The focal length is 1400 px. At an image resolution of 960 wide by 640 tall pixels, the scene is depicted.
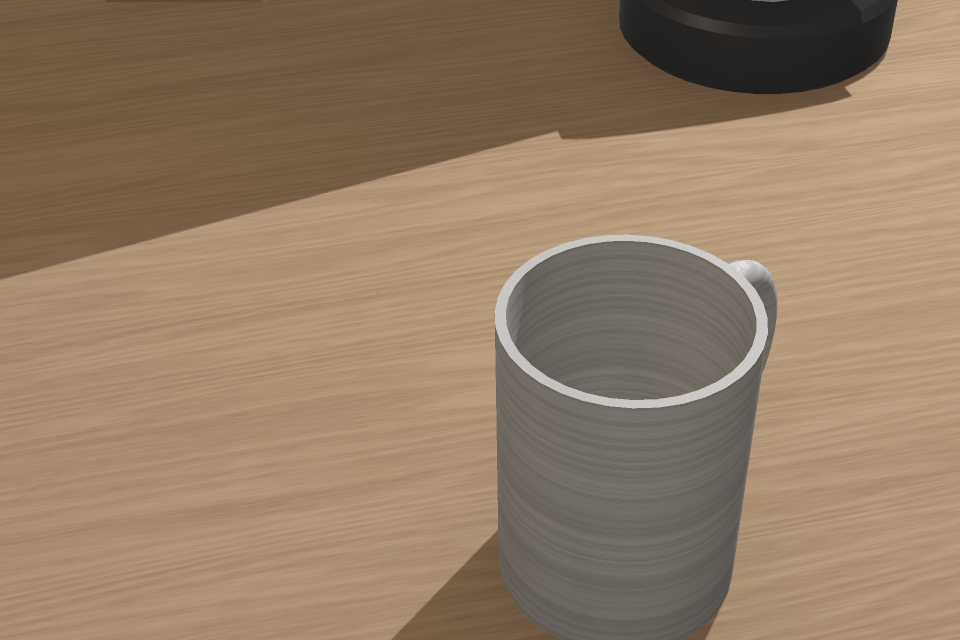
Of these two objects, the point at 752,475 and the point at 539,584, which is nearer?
the point at 539,584

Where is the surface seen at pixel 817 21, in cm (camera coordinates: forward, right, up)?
(63.1, 15.2, 13.5)

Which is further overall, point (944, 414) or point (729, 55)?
point (729, 55)

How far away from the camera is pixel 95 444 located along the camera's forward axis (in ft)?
1.576

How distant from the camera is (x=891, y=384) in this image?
1.627 feet

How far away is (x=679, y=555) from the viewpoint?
1.266 feet

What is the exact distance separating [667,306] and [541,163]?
0.689ft

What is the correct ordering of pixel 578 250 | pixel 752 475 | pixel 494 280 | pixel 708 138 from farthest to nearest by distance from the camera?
pixel 708 138 > pixel 494 280 > pixel 752 475 > pixel 578 250

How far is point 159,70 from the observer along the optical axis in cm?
67.9

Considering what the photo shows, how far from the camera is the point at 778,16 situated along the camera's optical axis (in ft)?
2.084

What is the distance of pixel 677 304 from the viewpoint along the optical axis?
409 mm

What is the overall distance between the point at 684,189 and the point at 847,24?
12.0 cm

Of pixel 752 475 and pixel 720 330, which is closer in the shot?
pixel 720 330

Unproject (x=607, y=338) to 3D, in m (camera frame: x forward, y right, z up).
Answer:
(0.424, 0.039, -0.006)

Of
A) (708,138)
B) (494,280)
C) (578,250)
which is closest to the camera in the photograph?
(578,250)

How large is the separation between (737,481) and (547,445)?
0.190ft

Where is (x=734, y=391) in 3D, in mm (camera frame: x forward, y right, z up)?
(356, 65, -18)

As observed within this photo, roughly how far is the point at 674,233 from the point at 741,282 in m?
0.185

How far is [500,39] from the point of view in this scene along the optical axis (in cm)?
69.6

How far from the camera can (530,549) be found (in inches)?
15.70

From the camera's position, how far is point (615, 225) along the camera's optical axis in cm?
57.3

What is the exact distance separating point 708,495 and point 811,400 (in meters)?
0.128

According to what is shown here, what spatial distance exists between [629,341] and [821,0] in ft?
0.962
